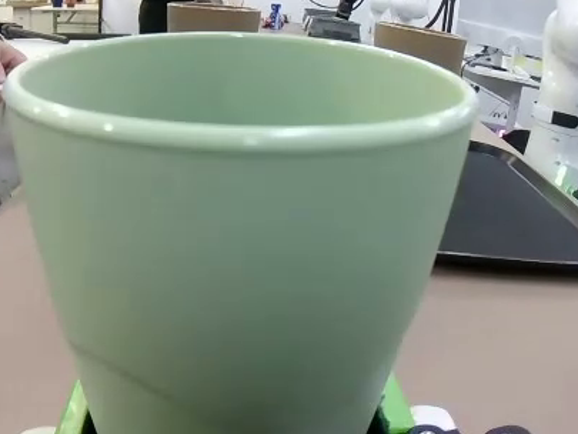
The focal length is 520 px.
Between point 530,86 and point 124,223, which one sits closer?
point 124,223

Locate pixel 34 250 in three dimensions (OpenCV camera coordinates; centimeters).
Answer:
(-17.6, 2.4, 33.1)

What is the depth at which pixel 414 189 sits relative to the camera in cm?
6.3

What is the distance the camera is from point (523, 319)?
0.33m

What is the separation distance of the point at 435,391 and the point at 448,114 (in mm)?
229

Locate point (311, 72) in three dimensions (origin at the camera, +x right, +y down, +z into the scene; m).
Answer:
(0.005, -0.032, 0.114)

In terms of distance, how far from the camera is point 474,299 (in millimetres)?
347

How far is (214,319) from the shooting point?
63 millimetres

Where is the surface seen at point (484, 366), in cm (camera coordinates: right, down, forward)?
(11.5, 8.6, 28.1)

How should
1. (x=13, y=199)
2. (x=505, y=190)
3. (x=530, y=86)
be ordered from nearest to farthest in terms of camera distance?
(x=13, y=199), (x=505, y=190), (x=530, y=86)

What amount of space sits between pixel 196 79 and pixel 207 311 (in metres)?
0.07

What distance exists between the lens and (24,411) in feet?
0.67

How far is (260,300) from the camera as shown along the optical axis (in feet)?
0.20

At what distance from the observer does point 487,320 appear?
0.32m

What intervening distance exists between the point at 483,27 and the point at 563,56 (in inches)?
59.79

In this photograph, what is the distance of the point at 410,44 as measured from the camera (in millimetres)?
413

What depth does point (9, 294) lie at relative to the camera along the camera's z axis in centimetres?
28.0

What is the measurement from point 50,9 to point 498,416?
3571 millimetres

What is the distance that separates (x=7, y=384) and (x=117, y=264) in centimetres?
20.8

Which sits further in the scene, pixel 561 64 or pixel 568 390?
pixel 561 64

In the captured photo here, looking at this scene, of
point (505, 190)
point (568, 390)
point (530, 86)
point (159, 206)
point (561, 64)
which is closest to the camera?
point (159, 206)

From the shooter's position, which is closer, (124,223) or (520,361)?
(124,223)

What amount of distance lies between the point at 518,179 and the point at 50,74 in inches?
23.88
